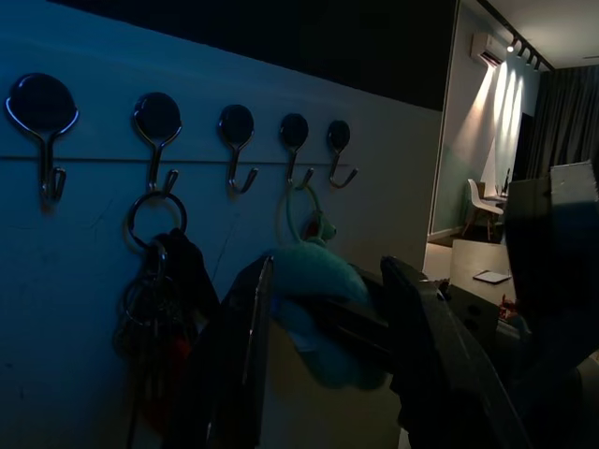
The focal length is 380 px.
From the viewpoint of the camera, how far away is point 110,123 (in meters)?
0.136

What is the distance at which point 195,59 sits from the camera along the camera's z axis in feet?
0.525

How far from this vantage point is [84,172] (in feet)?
0.434

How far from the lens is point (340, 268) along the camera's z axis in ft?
0.579

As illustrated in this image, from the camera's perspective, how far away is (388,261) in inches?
4.41

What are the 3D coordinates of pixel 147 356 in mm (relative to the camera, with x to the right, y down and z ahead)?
(-59, 52, 147)

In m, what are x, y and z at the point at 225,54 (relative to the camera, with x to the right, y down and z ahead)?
(-0.034, -0.076, 0.172)

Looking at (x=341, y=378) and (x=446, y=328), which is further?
(x=341, y=378)

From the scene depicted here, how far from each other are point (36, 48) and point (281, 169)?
0.120 meters

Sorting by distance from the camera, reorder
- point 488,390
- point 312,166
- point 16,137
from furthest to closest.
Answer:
1. point 312,166
2. point 16,137
3. point 488,390

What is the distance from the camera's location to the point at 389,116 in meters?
0.291

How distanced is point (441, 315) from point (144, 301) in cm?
11.3

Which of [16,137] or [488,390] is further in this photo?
[16,137]

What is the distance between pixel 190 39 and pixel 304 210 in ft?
0.365

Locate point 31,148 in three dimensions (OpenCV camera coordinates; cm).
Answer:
(-8.4, -2.3, 11.8)

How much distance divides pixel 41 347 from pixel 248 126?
0.123 metres

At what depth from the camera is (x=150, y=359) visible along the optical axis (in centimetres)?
14.7

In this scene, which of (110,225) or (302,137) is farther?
(302,137)

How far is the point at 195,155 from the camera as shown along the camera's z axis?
164 millimetres

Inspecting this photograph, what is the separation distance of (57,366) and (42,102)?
92 millimetres

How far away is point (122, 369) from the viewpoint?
0.151 meters

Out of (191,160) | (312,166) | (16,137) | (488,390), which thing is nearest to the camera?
(488,390)

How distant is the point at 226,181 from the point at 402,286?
0.111 m
